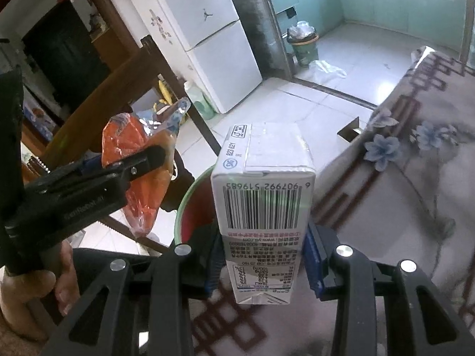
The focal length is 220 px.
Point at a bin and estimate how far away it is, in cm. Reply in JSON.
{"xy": [194, 200], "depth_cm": 47.3}
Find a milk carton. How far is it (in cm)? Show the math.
Pixel: (262, 200)
Endpoints: (216, 213), (309, 213)
Size in the image = 309 − 216 = 93 px
True size ≈ 3.8 cm
Distance = focal length × true size ÷ size in the image = 220 × 3.8 ÷ 93 = 9.0 cm
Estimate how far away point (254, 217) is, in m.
0.09
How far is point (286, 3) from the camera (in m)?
1.54
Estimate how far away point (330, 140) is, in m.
1.27
